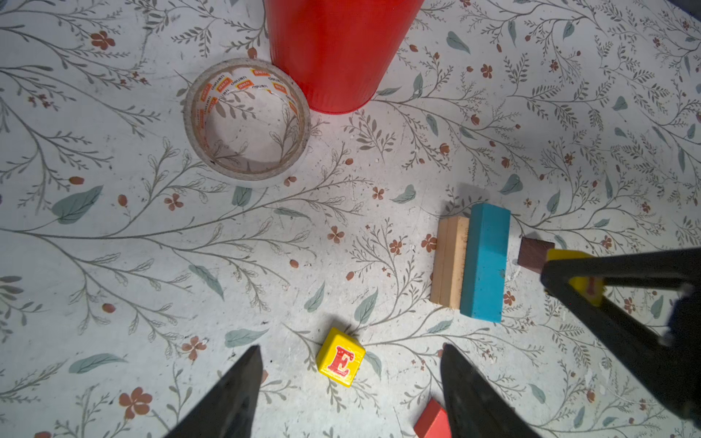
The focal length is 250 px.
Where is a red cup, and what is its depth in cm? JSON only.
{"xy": [334, 40], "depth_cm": 15.1}
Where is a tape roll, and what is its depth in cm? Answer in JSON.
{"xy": [246, 116], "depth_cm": 21.0}
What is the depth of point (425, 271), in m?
0.236
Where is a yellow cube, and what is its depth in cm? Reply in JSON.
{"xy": [339, 358], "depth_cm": 19.0}
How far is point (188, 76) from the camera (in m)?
0.201
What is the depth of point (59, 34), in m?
0.182
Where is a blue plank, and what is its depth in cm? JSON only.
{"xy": [490, 218], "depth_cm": 20.8}
